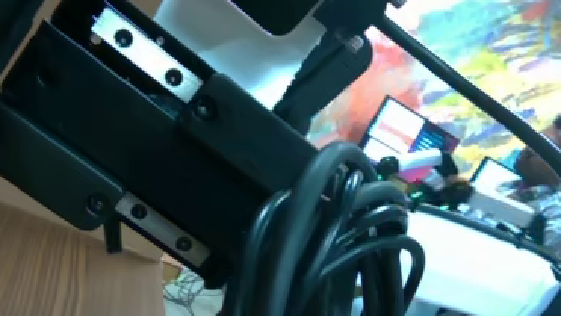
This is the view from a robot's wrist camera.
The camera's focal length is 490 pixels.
Q1. Locate a monitor with one point.
A1. (407, 127)

Q2. Not the pixel distance, the real one: how far is point (436, 6) from point (424, 82)?
A2. About 0.39 m apart.

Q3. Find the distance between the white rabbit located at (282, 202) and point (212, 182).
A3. I can't tell, because I don't see any white rabbit.

